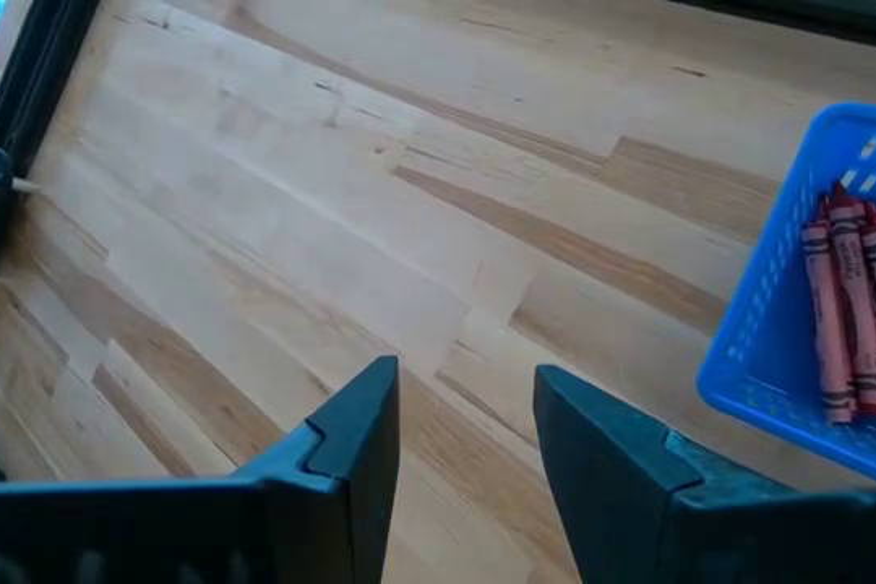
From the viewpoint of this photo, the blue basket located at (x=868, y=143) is 185 mm away.
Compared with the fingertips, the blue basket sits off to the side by 145 mm right.
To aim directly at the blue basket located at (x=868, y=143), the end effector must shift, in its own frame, up.
